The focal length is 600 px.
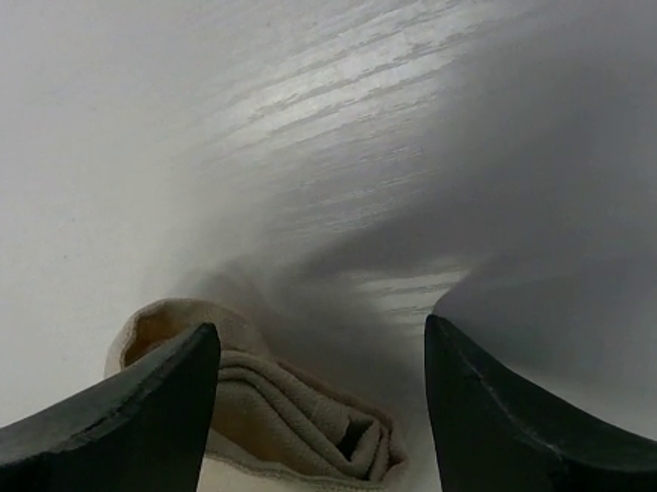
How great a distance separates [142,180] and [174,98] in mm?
29

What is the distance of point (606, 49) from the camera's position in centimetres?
10.7

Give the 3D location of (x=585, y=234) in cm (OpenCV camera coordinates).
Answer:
(5.3, -0.2, 12.2)

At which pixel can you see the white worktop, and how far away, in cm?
[83,118], 17.3 cm

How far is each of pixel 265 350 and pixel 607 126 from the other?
0.342 feet

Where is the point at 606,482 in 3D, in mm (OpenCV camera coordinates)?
(22, 19, 47)

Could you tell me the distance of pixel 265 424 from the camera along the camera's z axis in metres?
0.14

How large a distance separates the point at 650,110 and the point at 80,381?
21.3 centimetres

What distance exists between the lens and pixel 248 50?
140mm

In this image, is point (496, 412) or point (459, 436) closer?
point (496, 412)

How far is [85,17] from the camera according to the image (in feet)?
0.52

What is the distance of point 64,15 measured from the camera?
0.16 metres

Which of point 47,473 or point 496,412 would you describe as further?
point 496,412

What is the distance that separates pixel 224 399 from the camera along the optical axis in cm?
14.7

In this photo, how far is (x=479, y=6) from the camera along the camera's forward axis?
114 millimetres

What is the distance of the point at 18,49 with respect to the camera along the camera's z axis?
0.17 metres

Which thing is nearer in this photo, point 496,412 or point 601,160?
point 496,412

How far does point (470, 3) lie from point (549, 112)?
2.6 cm
